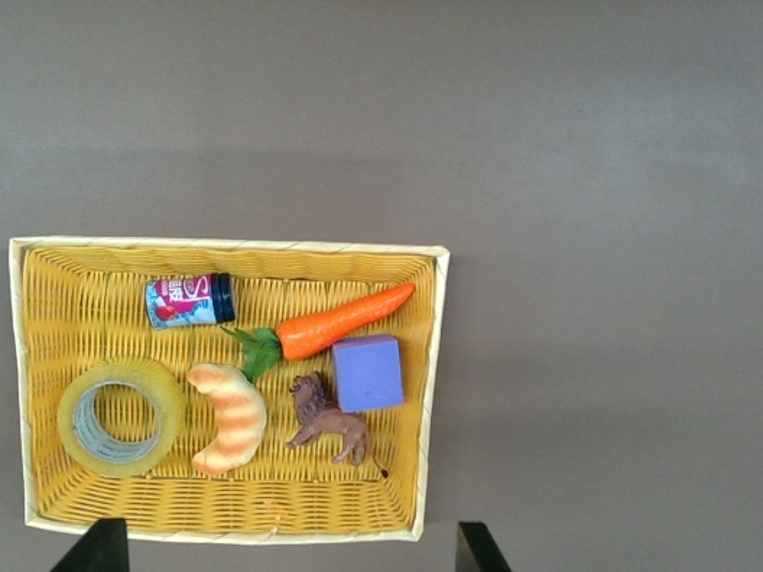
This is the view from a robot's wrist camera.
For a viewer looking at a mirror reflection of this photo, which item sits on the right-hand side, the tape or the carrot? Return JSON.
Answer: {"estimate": "the tape"}
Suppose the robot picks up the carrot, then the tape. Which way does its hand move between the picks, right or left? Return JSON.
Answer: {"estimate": "left"}
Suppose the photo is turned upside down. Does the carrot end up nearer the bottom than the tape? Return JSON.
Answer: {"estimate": "yes"}
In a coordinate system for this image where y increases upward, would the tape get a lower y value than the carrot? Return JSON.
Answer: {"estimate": "yes"}
